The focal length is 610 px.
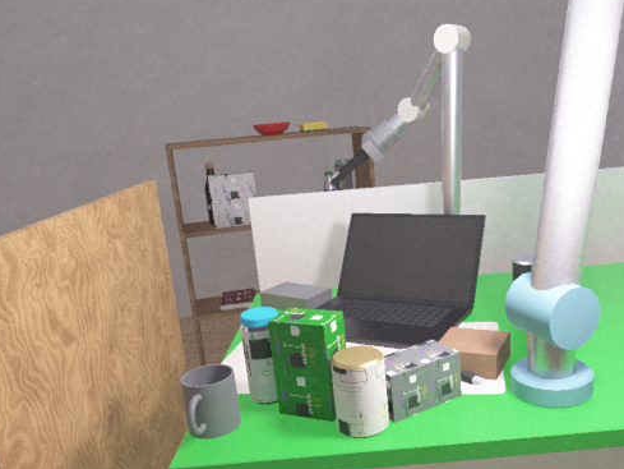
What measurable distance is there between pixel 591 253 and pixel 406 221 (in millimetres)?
591

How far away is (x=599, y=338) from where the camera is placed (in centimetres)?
106.5

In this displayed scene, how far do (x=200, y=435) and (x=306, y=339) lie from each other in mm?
205

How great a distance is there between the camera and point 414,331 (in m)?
1.17

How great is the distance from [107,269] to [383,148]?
0.73 meters

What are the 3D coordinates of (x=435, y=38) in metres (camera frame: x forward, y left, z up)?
(1.341, -0.271, 0.425)

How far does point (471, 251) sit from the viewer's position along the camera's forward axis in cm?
129.7

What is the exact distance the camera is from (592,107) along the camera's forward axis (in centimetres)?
79.8

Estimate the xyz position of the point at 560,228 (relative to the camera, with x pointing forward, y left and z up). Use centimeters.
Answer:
(82.4, -34.5, 0.9)

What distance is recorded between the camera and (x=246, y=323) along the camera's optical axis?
37.14 inches

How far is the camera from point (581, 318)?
2.720 ft

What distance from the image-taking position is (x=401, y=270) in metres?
1.38

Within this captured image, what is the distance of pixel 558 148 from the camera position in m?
0.82

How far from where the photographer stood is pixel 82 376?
3.528 feet

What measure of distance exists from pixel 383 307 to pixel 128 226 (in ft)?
1.87

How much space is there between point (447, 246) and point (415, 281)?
10.6 cm

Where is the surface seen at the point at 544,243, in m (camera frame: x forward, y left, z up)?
(0.841, -0.328, -0.013)
